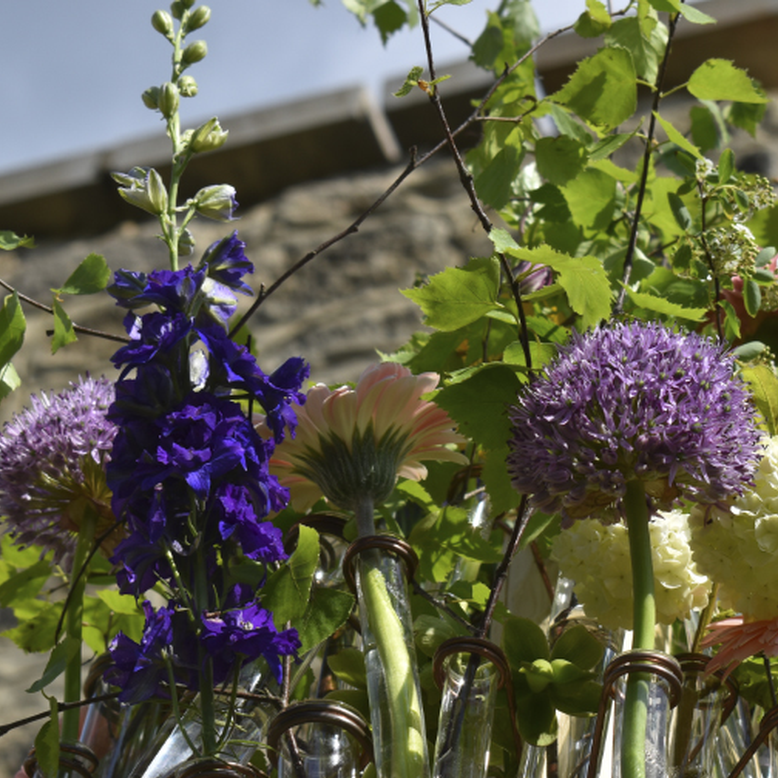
Is the breadth of the purple allium bloom at (632,425) smaller than 20 cm? Yes or no?
yes
Checking: how far is the glass vase tube at (460,767) from my camera right now, in cm? Digits only.
69.2
